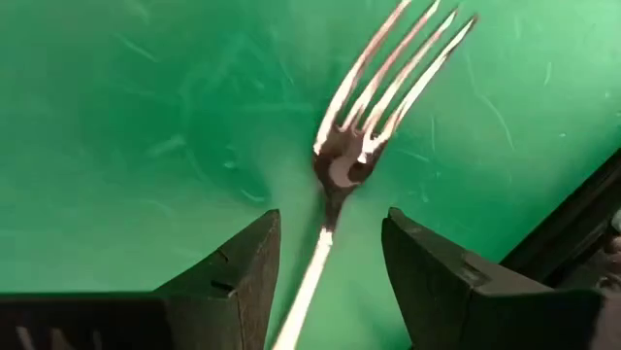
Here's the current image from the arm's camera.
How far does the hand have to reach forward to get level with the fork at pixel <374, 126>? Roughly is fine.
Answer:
around 0.01 meters
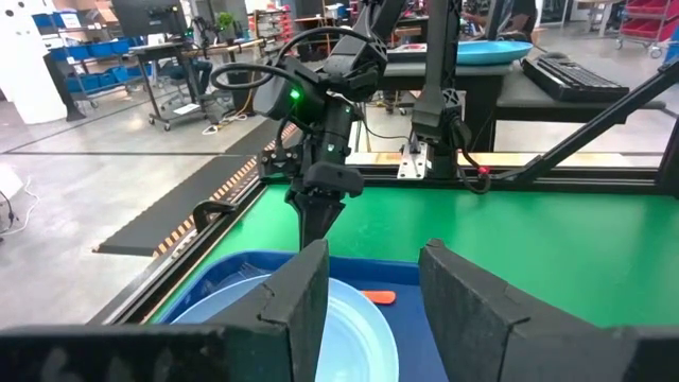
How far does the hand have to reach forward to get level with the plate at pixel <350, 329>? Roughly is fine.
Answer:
around 0.20 meters
